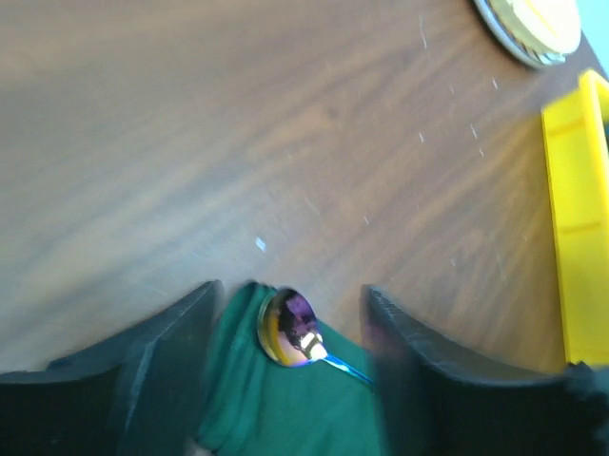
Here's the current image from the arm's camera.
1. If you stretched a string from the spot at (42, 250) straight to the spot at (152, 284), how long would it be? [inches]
2.1 in
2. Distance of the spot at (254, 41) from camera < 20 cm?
no
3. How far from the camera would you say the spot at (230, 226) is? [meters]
0.225 m
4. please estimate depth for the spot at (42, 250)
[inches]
6.9 in
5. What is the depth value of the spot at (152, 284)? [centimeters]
19.6 cm
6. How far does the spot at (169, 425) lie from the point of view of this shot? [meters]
0.091 m
